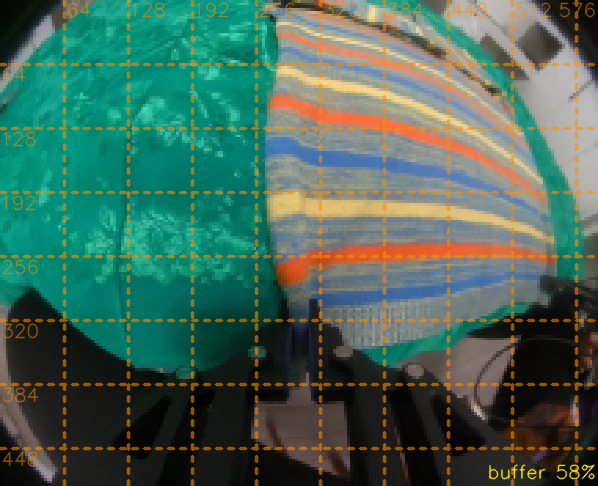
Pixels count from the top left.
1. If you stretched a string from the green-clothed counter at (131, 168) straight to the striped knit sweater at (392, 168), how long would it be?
Roughly 149 mm
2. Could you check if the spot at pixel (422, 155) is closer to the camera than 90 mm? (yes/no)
No
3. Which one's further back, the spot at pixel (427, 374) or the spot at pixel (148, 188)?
The spot at pixel (148, 188)
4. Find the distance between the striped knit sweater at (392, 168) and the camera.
Roughly 126 mm
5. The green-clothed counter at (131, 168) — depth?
Roughly 93 mm
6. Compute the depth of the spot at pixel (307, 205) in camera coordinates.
Roughly 116 mm
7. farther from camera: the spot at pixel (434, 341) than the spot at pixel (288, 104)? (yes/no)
Yes
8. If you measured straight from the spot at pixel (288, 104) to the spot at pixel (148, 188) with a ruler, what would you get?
Roughly 89 mm
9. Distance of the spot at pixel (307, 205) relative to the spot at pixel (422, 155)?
Roughly 91 mm
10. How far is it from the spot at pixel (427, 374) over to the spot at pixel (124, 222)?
Roughly 149 mm
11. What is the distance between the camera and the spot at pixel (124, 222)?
Roughly 95 mm
